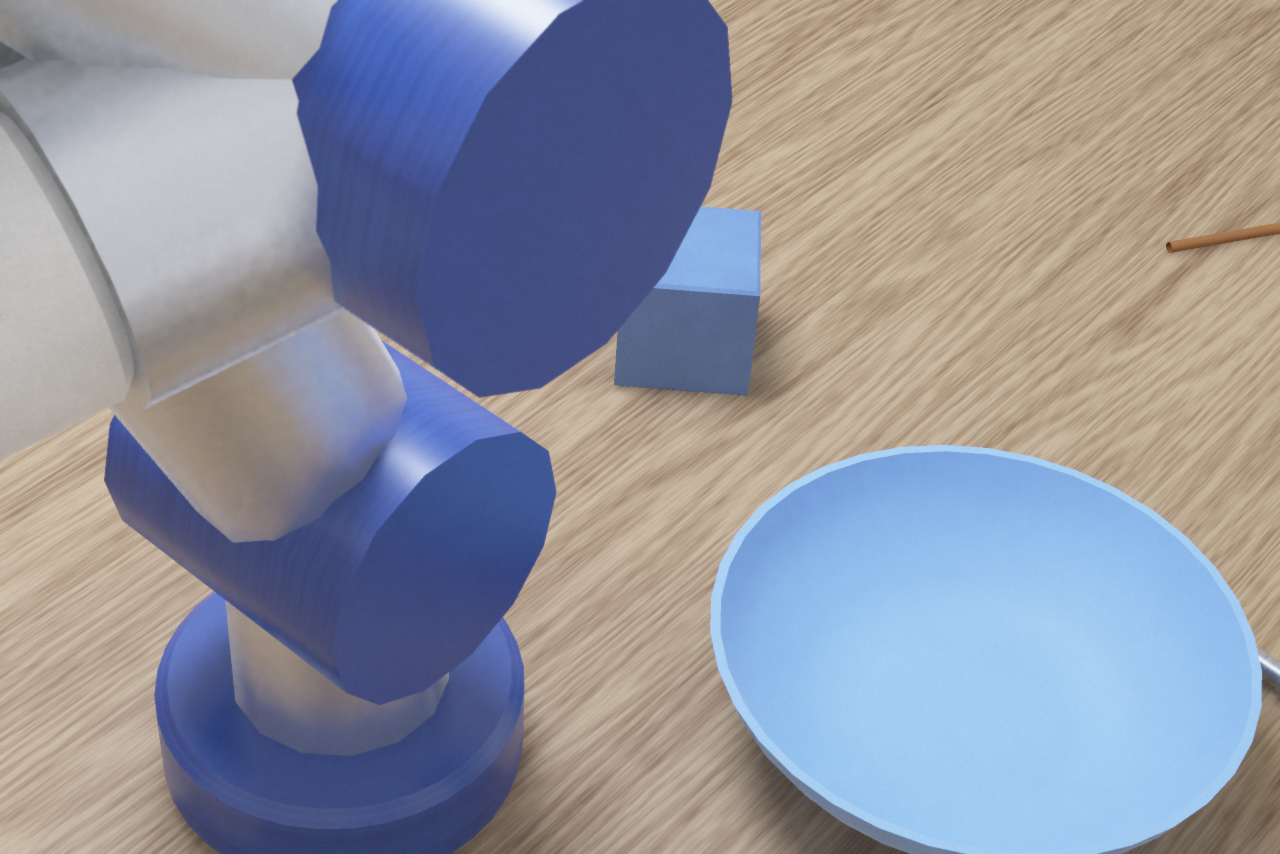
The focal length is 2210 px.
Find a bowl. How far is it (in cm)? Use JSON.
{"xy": [984, 654], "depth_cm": 71.7}
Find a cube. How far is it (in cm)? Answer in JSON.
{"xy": [699, 311], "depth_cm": 78.2}
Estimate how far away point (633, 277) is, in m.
0.421
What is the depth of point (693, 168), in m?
0.419
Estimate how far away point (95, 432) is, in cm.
77.5
